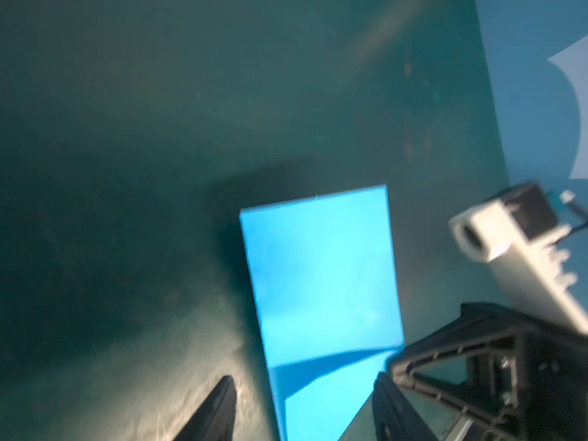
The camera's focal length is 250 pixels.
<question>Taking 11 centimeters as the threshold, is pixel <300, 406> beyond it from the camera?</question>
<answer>Yes.</answer>
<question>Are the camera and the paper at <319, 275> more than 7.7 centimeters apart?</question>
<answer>Yes.</answer>
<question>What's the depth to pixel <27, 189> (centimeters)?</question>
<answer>Pixel <27, 189> appears at a camera distance of 12.7 centimeters.</answer>
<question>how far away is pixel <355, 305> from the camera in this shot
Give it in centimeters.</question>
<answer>The distance between the camera and pixel <355, 305> comes out to 15.8 centimeters.</answer>
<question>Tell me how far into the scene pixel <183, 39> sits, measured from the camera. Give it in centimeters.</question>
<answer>Pixel <183, 39> lies at roughly 17.5 centimeters from the camera.</answer>
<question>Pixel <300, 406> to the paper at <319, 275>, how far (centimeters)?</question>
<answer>The Euclidean distance from pixel <300, 406> to the paper at <319, 275> measures 8.3 centimeters.</answer>
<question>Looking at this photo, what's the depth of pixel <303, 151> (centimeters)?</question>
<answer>The camera sees pixel <303, 151> at a depth of 21.7 centimeters.</answer>
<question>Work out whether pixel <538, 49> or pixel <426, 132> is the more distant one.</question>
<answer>Of pixel <538, 49> and pixel <426, 132>, the one with the larger depth is pixel <538, 49>.</answer>
